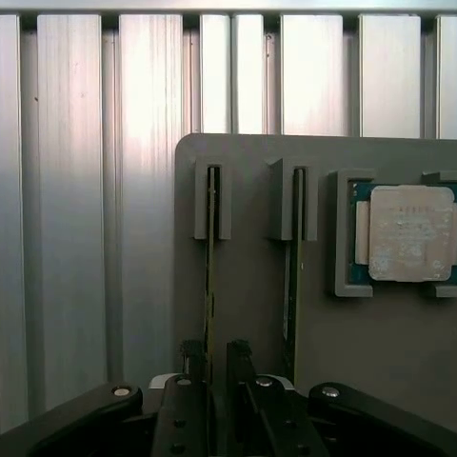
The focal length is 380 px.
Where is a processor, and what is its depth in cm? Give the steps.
Position in the image: (410, 234)
Opposite edges: (407, 184), (407, 280)
Span in the image = 280 - 184 = 96 px
Actual span ~ 4.3 cm
Distance from the camera = focal length * actual span / span in the image = 380 * 4.3 / 96 = 17.0 cm
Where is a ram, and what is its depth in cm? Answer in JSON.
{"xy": [210, 248], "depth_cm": 15.7}
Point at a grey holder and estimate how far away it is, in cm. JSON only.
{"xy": [381, 351], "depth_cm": 18.0}
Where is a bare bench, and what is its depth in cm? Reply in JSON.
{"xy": [77, 238], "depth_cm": 18.4}
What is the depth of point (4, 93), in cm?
18.3
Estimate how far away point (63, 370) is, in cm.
18.6
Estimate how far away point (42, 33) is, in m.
0.182
